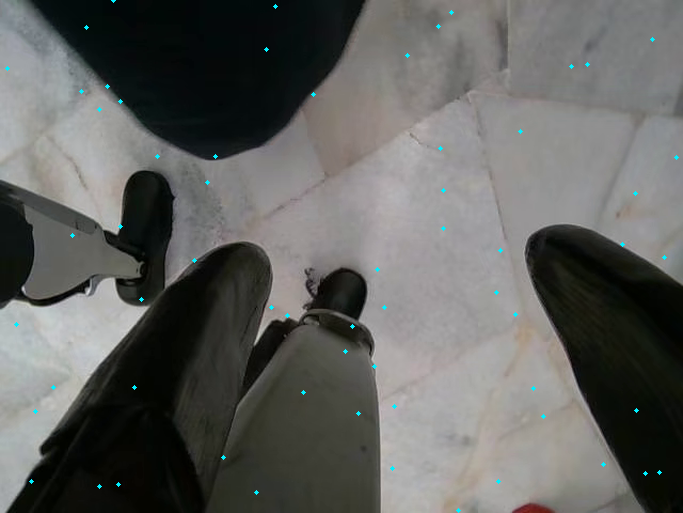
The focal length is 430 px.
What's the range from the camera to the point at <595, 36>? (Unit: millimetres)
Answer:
577mm
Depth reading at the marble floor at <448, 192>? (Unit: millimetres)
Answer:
604mm
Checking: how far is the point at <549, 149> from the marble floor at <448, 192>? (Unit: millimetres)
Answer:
153mm
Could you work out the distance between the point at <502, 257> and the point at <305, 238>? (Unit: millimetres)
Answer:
283mm
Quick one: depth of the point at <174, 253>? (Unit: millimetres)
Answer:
620mm
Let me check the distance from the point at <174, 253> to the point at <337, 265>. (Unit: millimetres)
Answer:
235mm
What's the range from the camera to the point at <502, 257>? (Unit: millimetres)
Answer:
620mm
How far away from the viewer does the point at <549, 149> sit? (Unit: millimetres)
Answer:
596mm
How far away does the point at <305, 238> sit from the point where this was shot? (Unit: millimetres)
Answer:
616mm
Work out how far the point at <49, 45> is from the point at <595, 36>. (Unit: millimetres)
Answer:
739mm
